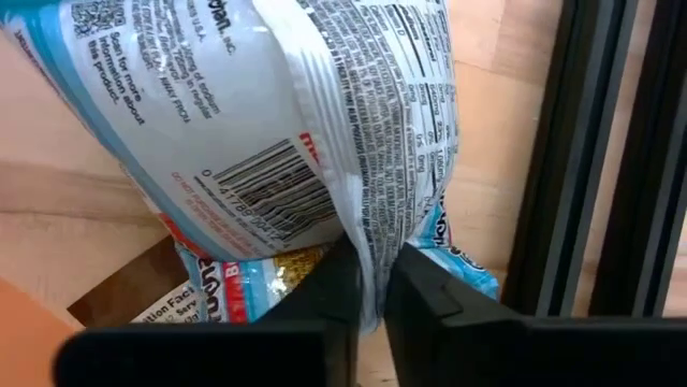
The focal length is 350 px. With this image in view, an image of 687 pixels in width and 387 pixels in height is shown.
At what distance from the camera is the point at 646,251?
0.16 metres

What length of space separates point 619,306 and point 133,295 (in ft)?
0.69

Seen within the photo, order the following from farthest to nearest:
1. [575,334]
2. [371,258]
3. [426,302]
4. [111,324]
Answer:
[111,324] > [371,258] > [426,302] > [575,334]

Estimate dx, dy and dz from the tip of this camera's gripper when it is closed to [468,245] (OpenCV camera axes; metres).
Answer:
(0.047, 0.006, 0.050)

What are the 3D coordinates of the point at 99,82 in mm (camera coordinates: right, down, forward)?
(-48, -21, 68)

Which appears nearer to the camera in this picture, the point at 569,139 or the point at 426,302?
the point at 426,302

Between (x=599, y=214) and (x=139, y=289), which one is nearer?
(x=139, y=289)

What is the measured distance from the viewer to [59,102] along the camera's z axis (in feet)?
0.39

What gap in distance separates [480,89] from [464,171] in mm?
37

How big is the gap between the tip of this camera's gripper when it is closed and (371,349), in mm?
65

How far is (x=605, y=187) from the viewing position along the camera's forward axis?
0.17m

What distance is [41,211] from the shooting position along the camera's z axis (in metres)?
0.12

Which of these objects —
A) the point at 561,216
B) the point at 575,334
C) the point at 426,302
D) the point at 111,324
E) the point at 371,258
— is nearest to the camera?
the point at 575,334

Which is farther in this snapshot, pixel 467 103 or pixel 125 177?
pixel 467 103

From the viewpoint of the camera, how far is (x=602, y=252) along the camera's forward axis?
16.6 centimetres

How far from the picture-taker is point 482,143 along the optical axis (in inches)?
6.18

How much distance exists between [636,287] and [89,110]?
0.22 m

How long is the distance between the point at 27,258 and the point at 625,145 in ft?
0.83

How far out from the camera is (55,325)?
4.83 inches

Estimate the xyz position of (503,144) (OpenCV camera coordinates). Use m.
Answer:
(0.074, -0.021, 0.160)

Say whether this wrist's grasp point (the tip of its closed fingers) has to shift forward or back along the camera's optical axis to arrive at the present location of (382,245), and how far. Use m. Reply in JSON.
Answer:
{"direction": "back", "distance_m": 0.021}

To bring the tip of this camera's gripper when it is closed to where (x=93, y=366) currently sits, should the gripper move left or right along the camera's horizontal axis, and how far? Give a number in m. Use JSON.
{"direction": "left", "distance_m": 0.036}

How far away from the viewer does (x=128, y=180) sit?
0.411 feet

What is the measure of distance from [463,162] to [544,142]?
4.0cm

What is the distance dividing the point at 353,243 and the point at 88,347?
5.8cm

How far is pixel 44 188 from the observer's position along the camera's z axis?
0.12 m

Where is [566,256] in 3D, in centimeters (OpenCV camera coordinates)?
(9.9, 2.9, 15.3)
